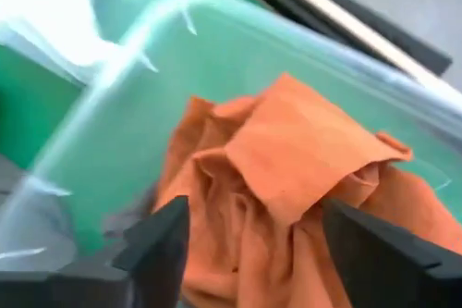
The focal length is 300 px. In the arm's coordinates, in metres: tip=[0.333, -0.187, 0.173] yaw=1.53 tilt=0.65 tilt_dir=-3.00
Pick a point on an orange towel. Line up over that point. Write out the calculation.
Orange towel: pixel (300, 188)
Going straight down, the gripper lands at: (263, 219)
Error right in the image ≈ 0.018 m
Error up in the image ≈ 0.011 m
Image right, in the arm's axes = (cos(yaw), sin(yaw)) = (cos(1.53), sin(1.53)) = (0.041, 0.999)
Image up, in the arm's axes = (-sin(yaw), cos(yaw)) = (-0.999, 0.041)
Move = error right × image right + error up × image up = 0.018 × (0.041, 0.999) + 0.011 × (-0.999, 0.041) = (-0.010, 0.018) m
Goal = tip + move = (0.333, -0.187) + (-0.010, 0.018) = (0.323, -0.169) m
Distance to move = √((-0.010)² + 0.018²) = 0.021 m
Lined up already (within 0.02 m)? 0.021 ≥ 0.02, so no
